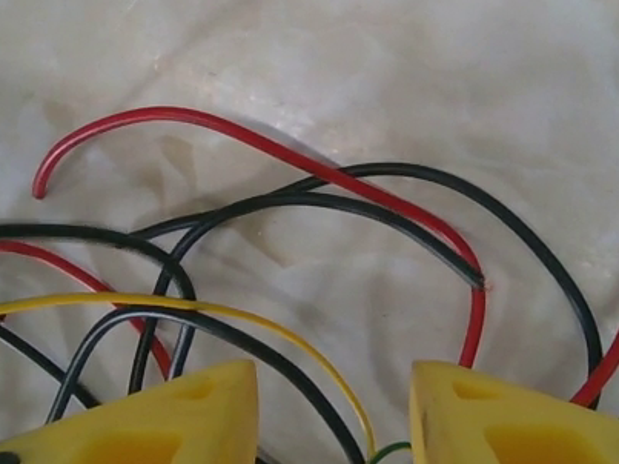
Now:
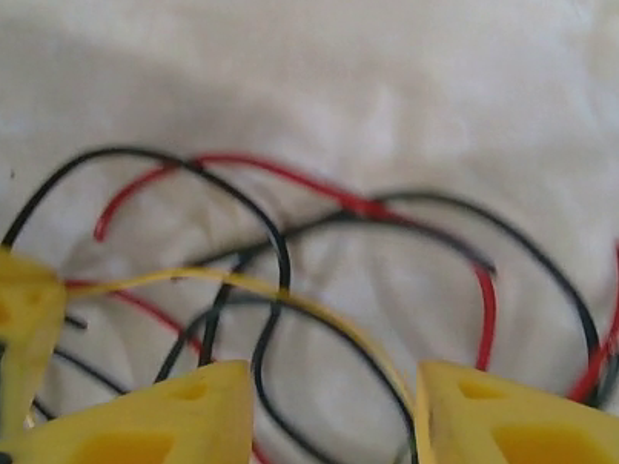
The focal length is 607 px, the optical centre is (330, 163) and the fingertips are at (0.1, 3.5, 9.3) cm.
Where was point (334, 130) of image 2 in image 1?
[313, 90]
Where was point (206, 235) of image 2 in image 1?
[159, 200]
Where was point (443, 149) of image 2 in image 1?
[436, 119]
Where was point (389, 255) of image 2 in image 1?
[365, 241]
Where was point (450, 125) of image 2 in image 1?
[447, 90]
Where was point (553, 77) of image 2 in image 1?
[573, 40]
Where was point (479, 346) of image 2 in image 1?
[462, 354]
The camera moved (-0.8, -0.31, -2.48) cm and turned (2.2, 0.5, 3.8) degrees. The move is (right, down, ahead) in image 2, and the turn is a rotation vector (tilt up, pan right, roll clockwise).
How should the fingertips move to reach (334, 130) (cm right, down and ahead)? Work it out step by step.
In image 1: (313, 90)
Lens distortion: small
Corrected for the turn = (313, 90) rotated by (-2.2, -0.5, -3.8) degrees = (304, 115)
Disparity in x = 304 - 334 = -30 px
Pixels from centre = 304 - 330 = -26 px
Depth = (focal length * move right - pixels from centre * move ahead) / disparity = (607 * (-0.8) - (-26) * (-2.48)) / (-30) = (-485.6 - 64.48) / (-30) = -550.08 / (-30) = 18.3 cm
Right of the camera = (x - centre x) * depth / focal length = (334 - 330) * 18.3 / 607 = 0.1 cm
Down from the camera = (y - centre y) * depth / focal length = (130 - 163) * 18.3 / 607 = -1.0 cm
Offset = (right, down, depth) - fingertips = (0.1, -1.0, 18.3) - (0.1, 3.5, 9.3) = (0.0, -4.5, 9.0) cm
Between the fingers? no
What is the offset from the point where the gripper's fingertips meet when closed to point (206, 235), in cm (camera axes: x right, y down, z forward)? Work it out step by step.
In image 1: (159, 200)
Lens distortion: small
Corrected for the turn = (159, 200) rotated by (-2.2, -0.5, -3.8) degrees = (156, 235)
Disparity in x = 156 - 206 = -50 px
Pixels from centre = 156 - 330 = -174 px
Depth = (focal length * move right - pixels from centre * move ahead) / disparity = (607 * (-0.8) - (-174) * (-2.48)) / (-50) = (-485.6 - 431.52) / (-50) = -917.12 / (-50) = 18.3 cm
Right of the camera = (x - centre x) * depth / focal length = (206 - 330) * 18.3 / 607 = -3.7 cm
Down from the camera = (y - centre y) * depth / focal length = (235 - 163) * 18.3 / 607 = 2.2 cm
Offset = (right, down, depth) - fingertips = (-3.7, 2.2, 18.3) - (0.1, 3.5, 9.3) = (-3.8, -1.3, 9.0) cm
Between the fingers? no
